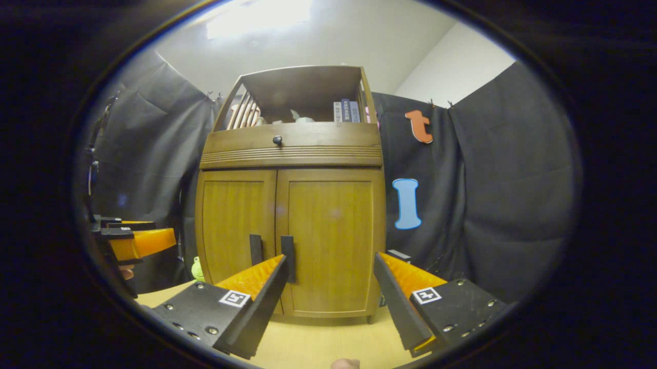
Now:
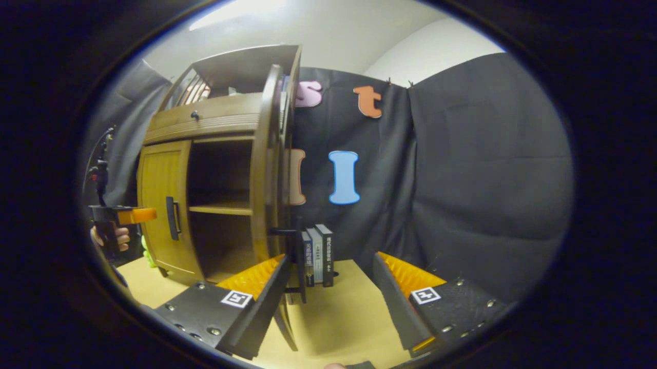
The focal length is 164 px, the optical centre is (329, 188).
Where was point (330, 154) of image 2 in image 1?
[394, 182]
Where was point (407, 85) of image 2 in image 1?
[447, 105]
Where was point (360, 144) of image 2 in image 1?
[418, 170]
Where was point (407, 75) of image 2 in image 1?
[443, 94]
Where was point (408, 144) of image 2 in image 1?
[458, 166]
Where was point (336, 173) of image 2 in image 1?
[400, 200]
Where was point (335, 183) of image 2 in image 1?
[400, 210]
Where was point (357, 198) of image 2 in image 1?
[419, 222]
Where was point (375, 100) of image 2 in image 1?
[425, 125]
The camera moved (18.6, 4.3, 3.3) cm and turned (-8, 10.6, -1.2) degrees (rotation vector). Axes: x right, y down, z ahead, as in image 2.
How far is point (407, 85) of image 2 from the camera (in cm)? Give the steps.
Same point in image 1: (447, 105)
Lens distortion: too large to triangulate
Depth by eye ≈ 106.0 cm
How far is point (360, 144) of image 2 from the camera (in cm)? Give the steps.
Same point in image 1: (418, 170)
Lens distortion: too large to triangulate
Depth by eye ≈ 87.1 cm
